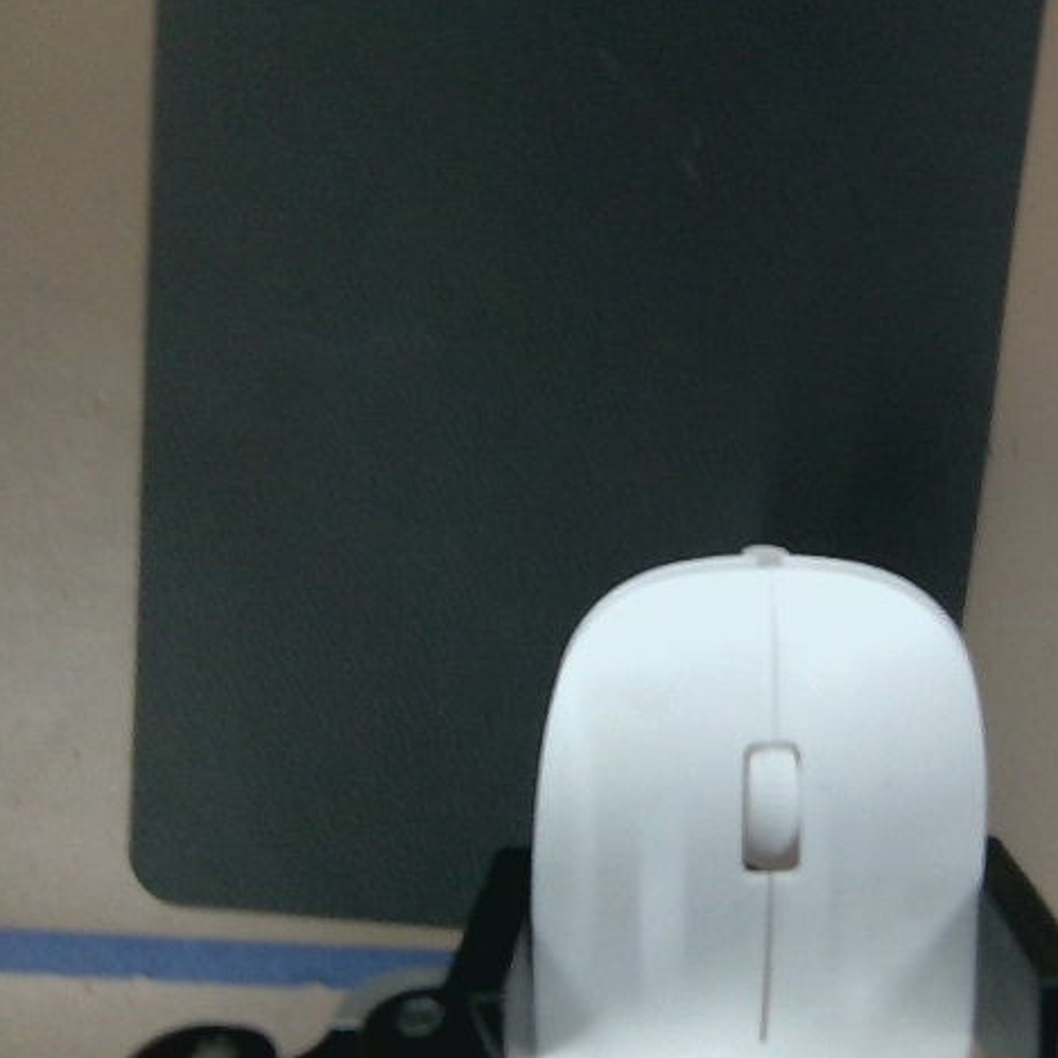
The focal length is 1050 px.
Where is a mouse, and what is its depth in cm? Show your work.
Position in the image: (760, 814)
Opposite edges: (537, 799), (984, 808)
Apparent span = √((984 − 537)² + (808 − 799)²) = 447 px
Actual span ≈ 5.6 cm
Distance from the camera = focal length × actual span / apparent span = 1050 × 5.6 / 447 = 13.2 cm
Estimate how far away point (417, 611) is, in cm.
20.7
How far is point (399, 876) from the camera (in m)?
0.21
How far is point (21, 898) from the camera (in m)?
0.21
